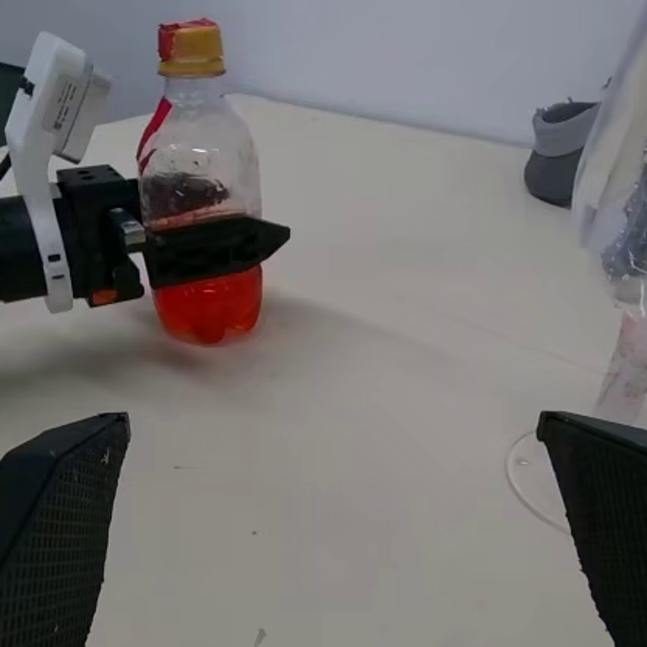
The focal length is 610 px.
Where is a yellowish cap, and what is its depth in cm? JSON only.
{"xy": [191, 47], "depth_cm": 27.8}
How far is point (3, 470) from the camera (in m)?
0.074
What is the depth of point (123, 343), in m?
0.368
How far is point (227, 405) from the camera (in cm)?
32.0
